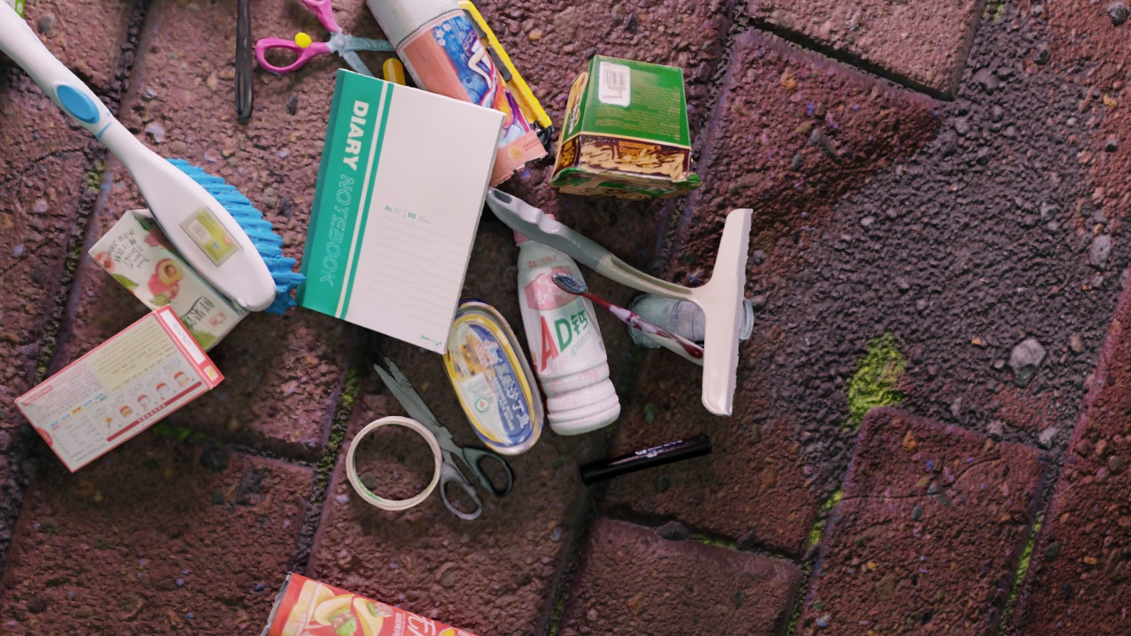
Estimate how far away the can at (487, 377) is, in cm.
74.0
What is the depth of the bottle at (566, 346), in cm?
74.0
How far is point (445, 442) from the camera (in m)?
0.75
